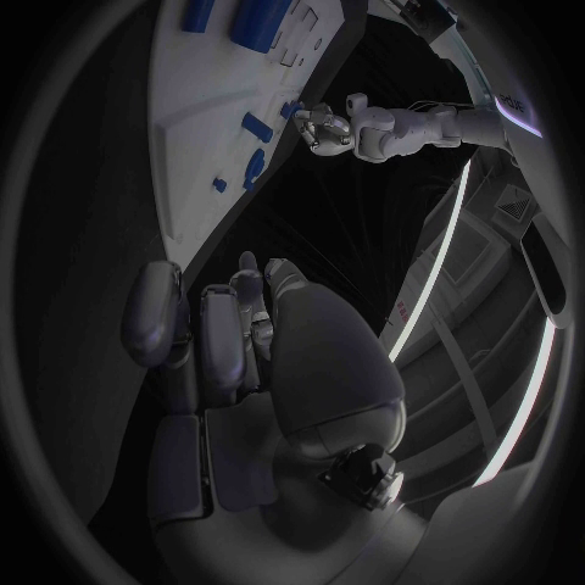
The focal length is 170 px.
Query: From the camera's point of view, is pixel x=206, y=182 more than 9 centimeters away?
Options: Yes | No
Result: Yes
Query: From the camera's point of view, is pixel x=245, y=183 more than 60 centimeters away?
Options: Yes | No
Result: No
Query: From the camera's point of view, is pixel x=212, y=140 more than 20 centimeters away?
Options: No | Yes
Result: No
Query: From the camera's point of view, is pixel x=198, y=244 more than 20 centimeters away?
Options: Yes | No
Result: Yes
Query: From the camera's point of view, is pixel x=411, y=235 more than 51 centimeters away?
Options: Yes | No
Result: Yes
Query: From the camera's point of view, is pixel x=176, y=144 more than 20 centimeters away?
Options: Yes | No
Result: No
